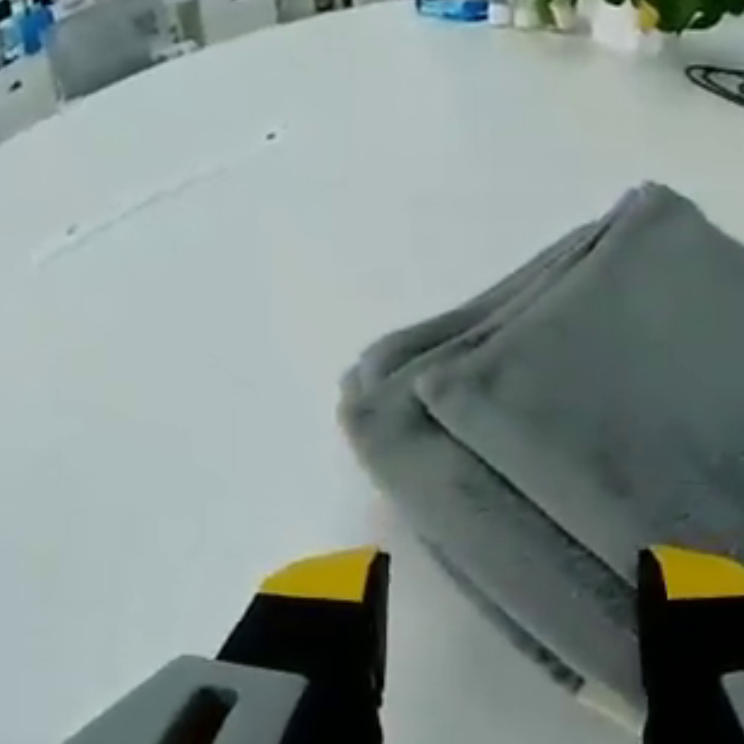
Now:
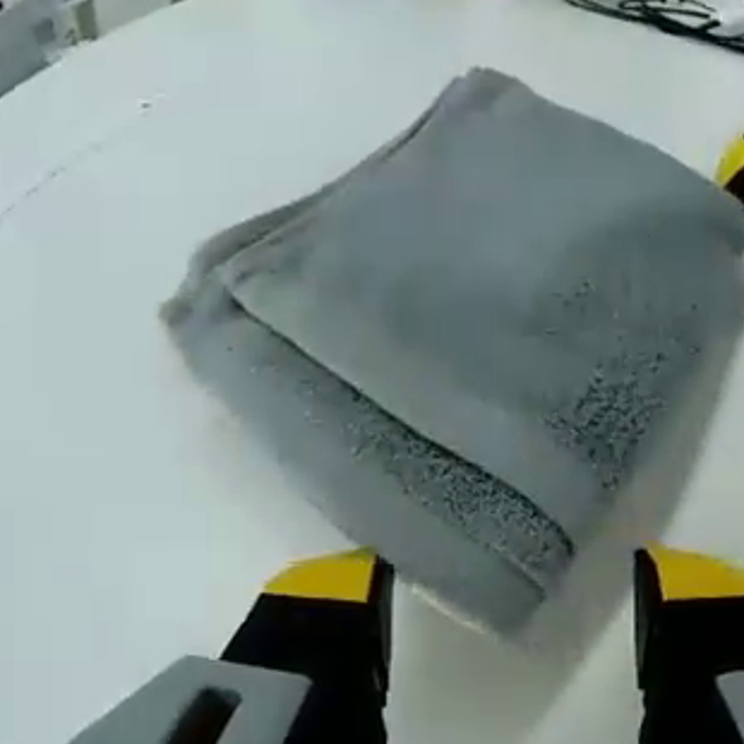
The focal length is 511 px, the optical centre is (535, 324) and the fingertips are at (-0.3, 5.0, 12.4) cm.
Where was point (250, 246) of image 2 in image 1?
[436, 353]
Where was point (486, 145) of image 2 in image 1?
[660, 271]
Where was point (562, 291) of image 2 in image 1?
[728, 439]
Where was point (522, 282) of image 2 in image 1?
[692, 423]
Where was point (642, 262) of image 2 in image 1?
out of view
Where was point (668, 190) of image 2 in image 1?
out of view
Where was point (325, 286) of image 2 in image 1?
[516, 409]
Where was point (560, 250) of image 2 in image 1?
[726, 394]
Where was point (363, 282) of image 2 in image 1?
[552, 408]
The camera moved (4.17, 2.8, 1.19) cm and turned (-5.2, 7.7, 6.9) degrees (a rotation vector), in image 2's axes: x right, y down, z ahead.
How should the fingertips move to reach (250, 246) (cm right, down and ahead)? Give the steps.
In image 1: (436, 353)
Lens distortion: too large to triangulate
Depth by eye ≈ 15.8 cm
Right of the camera ≈ -10.0 cm
Down from the camera ≈ -2.8 cm
From the fingertips = (right, down, depth) - fingertips = (-10.0, -2.8, 15.8) - (-0.3, 5.0, 12.4) = (-9.7, -7.8, 3.4) cm
Is that point where the fingertips would close? no
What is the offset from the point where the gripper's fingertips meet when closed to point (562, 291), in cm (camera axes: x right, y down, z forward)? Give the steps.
In image 1: (728, 439)
Lens distortion: too large to triangulate
Depth by eye ≈ 15.4 cm
Right of the camera = (x - centre x) · depth / focal length = (562 - 535) · 15.4 / 511 = 0.8 cm
Down from the camera = (y - centre y) · depth / focal length = (291 - 324) · 15.4 / 511 = -1.0 cm
From the fingertips = (right, down, depth) - fingertips = (0.8, -1.0, 15.4) - (-0.3, 5.0, 12.4) = (1.1, -6.0, 3.0) cm
Is that point where the fingertips would close? no
